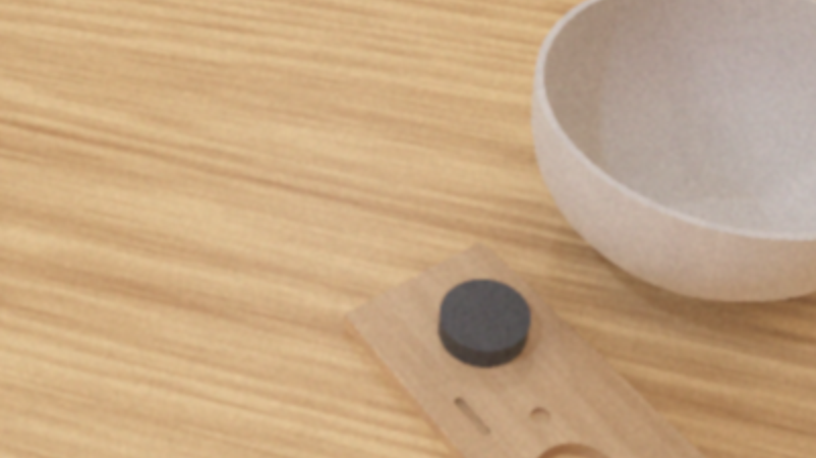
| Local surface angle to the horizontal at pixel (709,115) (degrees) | 44° |
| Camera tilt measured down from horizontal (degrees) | 47° |
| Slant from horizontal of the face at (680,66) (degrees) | 62° |
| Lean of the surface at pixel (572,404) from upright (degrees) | 90° |
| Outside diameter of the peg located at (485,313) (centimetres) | 4cm |
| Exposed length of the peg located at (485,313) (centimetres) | 1cm |
